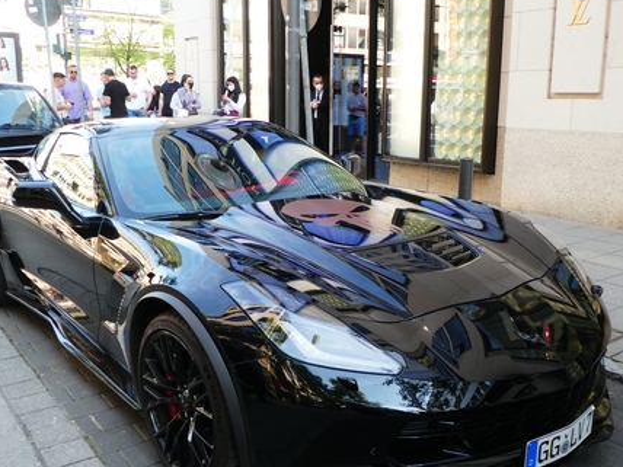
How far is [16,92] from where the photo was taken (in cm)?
905

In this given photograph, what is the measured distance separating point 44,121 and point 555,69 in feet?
20.8

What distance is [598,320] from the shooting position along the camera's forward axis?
9.25 ft

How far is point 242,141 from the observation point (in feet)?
13.1

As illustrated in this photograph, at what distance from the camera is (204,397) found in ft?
8.46

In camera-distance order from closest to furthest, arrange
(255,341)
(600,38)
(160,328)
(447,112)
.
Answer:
1. (255,341)
2. (160,328)
3. (600,38)
4. (447,112)

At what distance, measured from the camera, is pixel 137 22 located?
201 feet

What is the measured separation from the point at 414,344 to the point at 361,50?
40.3ft

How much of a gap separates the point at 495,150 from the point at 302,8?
392 centimetres

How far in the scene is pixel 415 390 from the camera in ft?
7.16

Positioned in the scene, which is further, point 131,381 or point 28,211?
point 28,211

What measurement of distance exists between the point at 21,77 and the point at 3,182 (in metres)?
16.8

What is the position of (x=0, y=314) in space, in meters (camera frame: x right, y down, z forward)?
(-2.35, 0.62, 5.16)

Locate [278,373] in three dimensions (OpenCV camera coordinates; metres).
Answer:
(-0.11, 0.47, 2.27)

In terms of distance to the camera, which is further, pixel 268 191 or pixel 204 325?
pixel 268 191

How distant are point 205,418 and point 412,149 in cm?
822

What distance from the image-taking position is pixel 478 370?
2.26m

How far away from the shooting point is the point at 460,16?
9.33 meters

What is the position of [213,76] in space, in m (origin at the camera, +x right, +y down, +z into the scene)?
(-2.24, -3.58, 15.60)

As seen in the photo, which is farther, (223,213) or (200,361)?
(223,213)

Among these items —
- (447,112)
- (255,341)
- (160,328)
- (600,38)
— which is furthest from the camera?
(447,112)

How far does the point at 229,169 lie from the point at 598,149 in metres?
5.36

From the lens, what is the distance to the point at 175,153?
3.76m
